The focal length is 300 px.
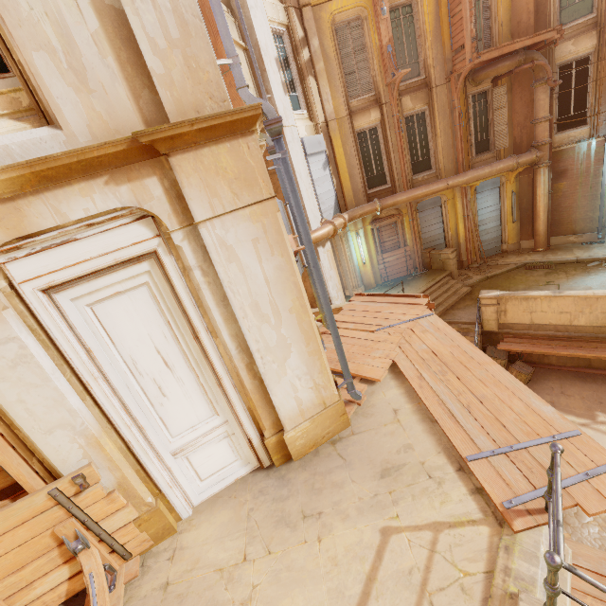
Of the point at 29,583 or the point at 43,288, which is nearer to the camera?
the point at 43,288

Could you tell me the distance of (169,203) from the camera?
3297 millimetres

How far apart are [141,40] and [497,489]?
603 centimetres

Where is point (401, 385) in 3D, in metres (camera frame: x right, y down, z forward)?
(1.81, 1.51, 5.54)

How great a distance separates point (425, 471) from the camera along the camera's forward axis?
4016mm

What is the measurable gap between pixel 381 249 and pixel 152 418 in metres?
13.6

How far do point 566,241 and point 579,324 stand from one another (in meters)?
7.39

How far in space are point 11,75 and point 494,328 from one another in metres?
13.4

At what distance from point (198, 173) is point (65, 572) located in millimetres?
5059

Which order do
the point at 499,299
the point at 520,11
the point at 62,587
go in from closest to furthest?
the point at 62,587 → the point at 499,299 → the point at 520,11

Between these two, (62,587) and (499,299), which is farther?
(499,299)

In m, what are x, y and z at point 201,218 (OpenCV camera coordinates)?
(-1.13, -0.94, 3.37)

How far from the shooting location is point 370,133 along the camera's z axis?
1376cm

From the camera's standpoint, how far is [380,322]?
7566mm

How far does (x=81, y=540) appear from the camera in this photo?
11.8 feet

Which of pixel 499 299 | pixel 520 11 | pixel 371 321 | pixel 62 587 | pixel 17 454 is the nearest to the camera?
pixel 17 454

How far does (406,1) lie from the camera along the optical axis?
1201 cm

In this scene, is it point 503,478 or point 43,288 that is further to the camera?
point 503,478

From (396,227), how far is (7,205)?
14671mm

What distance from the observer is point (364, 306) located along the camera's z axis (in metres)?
8.62

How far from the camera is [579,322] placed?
388 inches

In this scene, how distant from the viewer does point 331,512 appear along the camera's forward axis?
12.8ft

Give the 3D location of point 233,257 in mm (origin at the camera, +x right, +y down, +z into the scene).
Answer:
(-833, -549, 3625)
